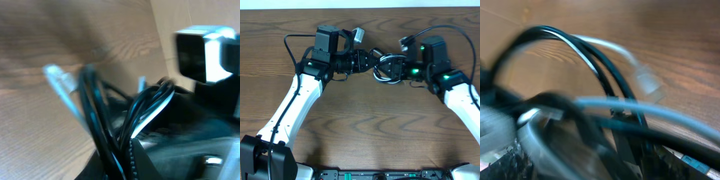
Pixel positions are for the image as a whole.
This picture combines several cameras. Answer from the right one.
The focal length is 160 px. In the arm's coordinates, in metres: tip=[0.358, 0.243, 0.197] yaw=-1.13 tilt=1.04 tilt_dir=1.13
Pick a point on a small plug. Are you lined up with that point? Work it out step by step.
Small plug: at (647, 82)
Where the gripper would land if it went straight down: (688, 143)
Gap right in the picture ~ -0.045 m
Gap up in the picture ~ 0.101 m
Picture right, in the arm's axes = (cos(yaw), sin(yaw)) = (cos(-1.13), sin(-1.13)) = (0.427, -0.904)
Picture up, in the arm's axes = (-sin(yaw), cos(yaw)) = (0.904, 0.427)
Move = gap right * picture right + gap up * picture up = -0.045 * (0.427, -0.904) + 0.101 * (0.904, 0.427) = (0.072, 0.084) m
Goal = tip + move = (0.358, 0.243) + (0.072, 0.084) = (0.430, 0.327) m
Length of the move = sqrt(0.072**2 + 0.084**2) = 0.111 m
Lined up (within 0.02 m)? 0.111 >= 0.02, so no
